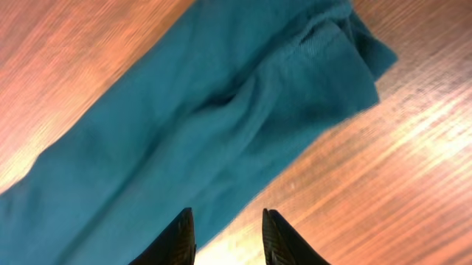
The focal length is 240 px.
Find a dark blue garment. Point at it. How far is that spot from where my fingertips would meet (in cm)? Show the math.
Where the fingertips would meet: pixel (233, 219), depth ≈ 9.5 cm
Dark blue garment: pixel (261, 70), depth ≈ 18.2 cm
Ahead = object depth - fingertip depth = 18.2 - 9.5 = 8.7 cm
Right of the fingertips ≈ 2.1 cm
Down from the fingertips ≈ -8.2 cm
Distance = sqrt(ahead^2 + right^2 + down^2) = sqrt(8.7^2 + 2.1^2 + (-8.2)^2) = 12.1 cm
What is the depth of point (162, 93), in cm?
19.5
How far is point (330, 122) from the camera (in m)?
0.184
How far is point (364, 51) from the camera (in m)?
0.173
